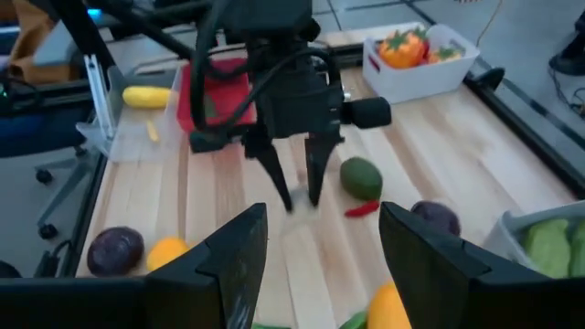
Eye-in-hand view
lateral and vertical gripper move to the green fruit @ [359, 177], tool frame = 8 cm to the right, 11 cm down
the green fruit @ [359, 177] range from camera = 43 cm
